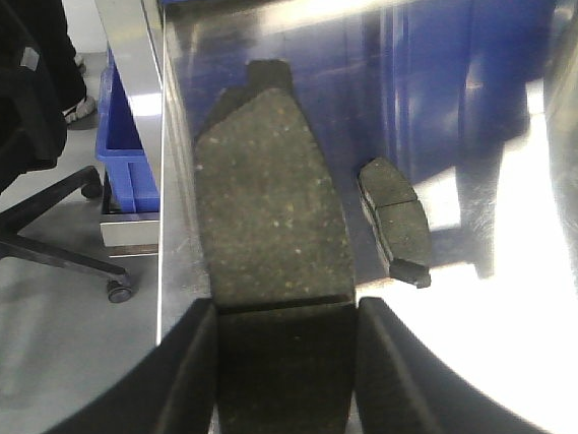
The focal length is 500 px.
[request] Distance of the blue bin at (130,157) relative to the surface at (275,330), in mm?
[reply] 749 mm or so.
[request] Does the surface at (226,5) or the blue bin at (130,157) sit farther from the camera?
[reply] The blue bin at (130,157), I'd say.
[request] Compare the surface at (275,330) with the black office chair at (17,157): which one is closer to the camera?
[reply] Closer: the surface at (275,330)
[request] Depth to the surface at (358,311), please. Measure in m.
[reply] Roughly 0.115 m.
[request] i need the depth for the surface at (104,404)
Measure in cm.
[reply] Roughly 7.7 cm.
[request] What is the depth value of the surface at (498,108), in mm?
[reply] 441 mm or so.
